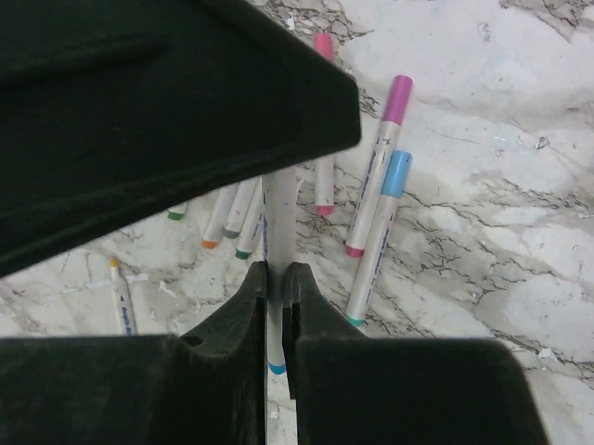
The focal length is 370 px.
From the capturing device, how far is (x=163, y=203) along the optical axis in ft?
0.202

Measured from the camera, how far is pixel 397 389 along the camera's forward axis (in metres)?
0.031

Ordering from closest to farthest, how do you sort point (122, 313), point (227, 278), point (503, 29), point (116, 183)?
point (116, 183)
point (503, 29)
point (227, 278)
point (122, 313)

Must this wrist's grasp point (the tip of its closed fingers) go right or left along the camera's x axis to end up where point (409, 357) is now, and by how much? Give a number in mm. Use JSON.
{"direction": "right", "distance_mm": 17}

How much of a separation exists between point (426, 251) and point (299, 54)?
0.680 feet

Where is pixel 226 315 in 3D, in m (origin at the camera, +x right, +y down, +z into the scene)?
(-0.018, 0.023, 0.090)

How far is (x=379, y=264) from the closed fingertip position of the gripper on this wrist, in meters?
0.115

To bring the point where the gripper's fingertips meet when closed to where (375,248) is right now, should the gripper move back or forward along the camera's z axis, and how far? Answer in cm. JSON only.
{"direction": "forward", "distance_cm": 9.3}

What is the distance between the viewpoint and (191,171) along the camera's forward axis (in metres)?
0.063

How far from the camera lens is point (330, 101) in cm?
6.8

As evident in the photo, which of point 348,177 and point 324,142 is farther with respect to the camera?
point 348,177

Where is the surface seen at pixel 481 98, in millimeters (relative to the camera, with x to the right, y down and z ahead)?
(116, -80, 231)

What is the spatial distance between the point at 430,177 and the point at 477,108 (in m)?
0.052

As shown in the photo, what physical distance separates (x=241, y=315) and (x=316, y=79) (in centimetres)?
5.7

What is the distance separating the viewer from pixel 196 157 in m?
0.062

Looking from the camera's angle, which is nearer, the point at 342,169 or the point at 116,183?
the point at 116,183

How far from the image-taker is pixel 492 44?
8.96 inches

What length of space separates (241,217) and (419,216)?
123 mm

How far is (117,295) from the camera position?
30.6 cm

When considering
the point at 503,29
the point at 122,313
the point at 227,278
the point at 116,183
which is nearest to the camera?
the point at 116,183

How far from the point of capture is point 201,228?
0.284m

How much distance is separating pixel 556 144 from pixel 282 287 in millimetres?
203

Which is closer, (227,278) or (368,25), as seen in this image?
(368,25)

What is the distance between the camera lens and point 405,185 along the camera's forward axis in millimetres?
246

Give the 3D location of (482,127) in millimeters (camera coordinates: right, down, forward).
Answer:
(117, -62, 232)

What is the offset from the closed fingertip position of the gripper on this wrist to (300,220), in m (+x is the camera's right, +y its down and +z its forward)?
(0.008, -0.021, 0.115)

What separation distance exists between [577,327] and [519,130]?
0.129 m
